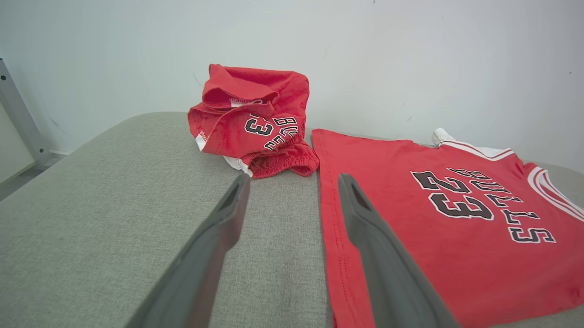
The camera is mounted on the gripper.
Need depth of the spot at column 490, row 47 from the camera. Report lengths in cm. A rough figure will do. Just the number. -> 50
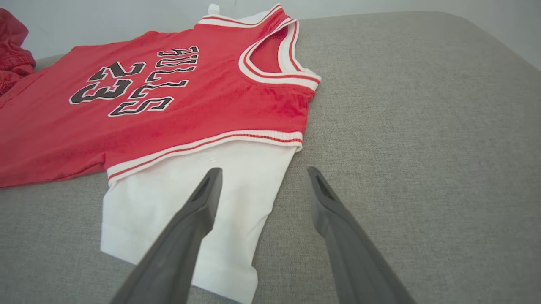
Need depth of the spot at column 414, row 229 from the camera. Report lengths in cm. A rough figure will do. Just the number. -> 13
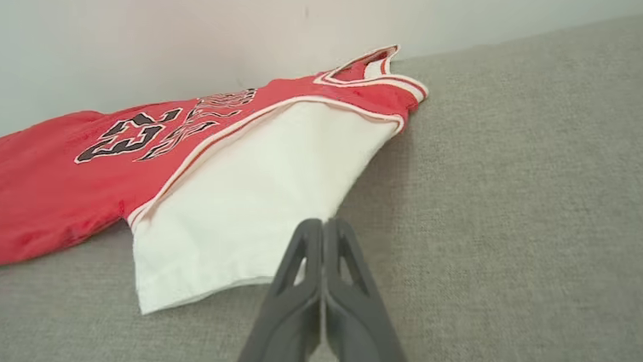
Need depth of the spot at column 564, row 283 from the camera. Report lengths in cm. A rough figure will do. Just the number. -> 15
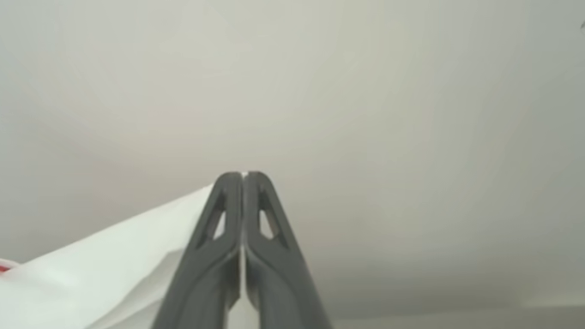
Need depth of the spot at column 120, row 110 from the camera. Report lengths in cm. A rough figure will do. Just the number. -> 43
